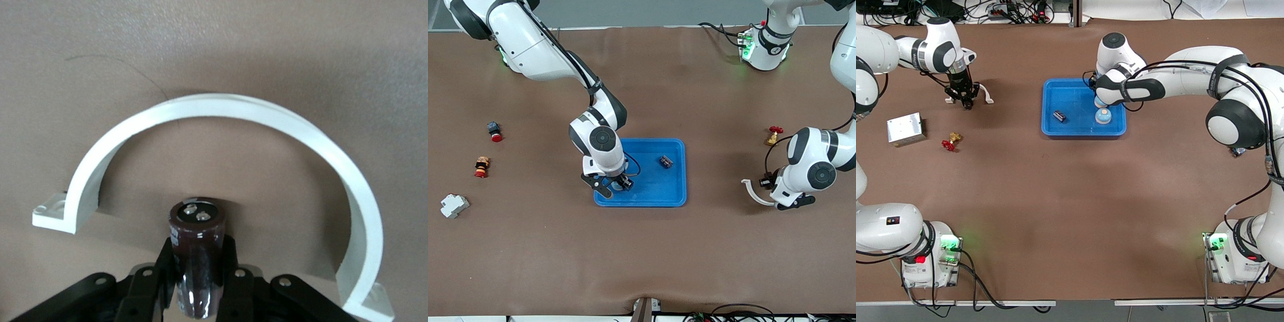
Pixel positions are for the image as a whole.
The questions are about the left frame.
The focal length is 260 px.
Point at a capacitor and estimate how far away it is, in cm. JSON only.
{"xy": [196, 232], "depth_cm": 12.4}
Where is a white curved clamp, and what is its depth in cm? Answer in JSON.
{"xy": [221, 111], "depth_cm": 10.4}
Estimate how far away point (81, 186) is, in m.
0.127
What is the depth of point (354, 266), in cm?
13.5
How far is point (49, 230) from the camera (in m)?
0.171
